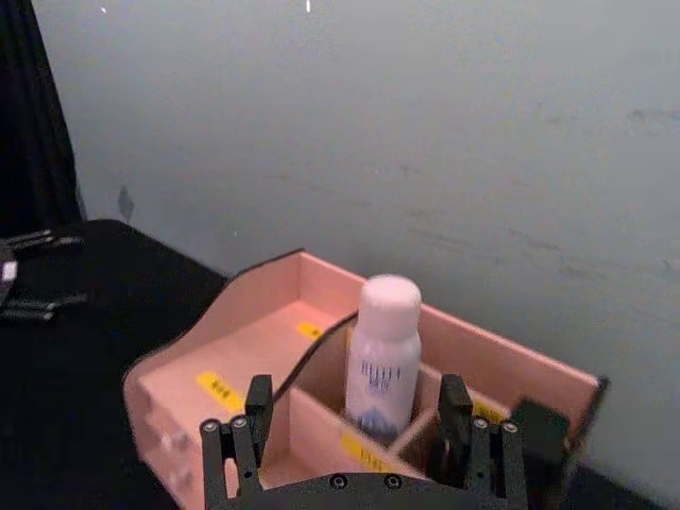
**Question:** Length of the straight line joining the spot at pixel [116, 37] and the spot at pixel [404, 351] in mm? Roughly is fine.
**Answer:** about 690 mm

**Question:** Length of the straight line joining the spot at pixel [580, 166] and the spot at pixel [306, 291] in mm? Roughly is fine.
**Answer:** about 263 mm

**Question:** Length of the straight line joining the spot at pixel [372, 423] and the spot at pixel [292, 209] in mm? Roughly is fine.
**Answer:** about 315 mm

